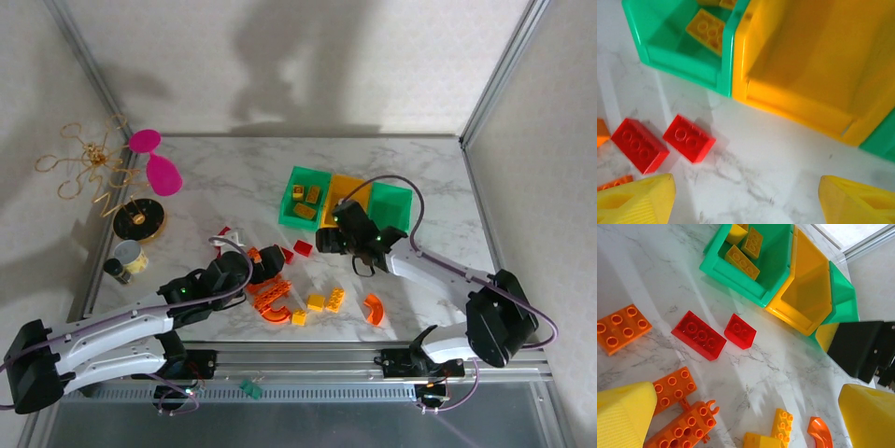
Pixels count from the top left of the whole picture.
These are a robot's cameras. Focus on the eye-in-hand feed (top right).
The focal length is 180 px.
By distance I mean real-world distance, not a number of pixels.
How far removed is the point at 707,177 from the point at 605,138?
14.5 centimetres

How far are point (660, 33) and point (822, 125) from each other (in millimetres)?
199

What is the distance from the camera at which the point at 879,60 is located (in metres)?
0.156

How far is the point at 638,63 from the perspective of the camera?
0.821ft

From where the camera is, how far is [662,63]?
0.199 m

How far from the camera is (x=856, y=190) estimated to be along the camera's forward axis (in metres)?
0.072

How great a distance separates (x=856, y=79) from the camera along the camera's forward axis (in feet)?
0.611

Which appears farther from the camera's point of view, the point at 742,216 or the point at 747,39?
the point at 742,216

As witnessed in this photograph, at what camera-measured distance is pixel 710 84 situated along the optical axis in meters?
0.184

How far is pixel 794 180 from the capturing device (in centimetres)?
18.5

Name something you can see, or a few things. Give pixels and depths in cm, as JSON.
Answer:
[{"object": "smaller red brick", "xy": [689, 138], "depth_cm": 19.2}, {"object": "longer red brick", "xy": [640, 145], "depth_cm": 20.4}, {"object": "yellow-orange bin", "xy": [797, 107], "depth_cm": 15.6}]

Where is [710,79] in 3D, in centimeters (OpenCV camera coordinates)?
(-3.5, -3.3, 18.1)

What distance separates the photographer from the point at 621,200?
0.236 feet

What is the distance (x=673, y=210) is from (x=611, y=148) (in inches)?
4.57

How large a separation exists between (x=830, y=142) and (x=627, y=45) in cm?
29.4

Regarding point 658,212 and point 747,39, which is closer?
point 658,212

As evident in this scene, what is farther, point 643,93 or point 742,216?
point 643,93

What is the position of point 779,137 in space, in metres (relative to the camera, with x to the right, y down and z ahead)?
(0.036, 0.025, 0.195)
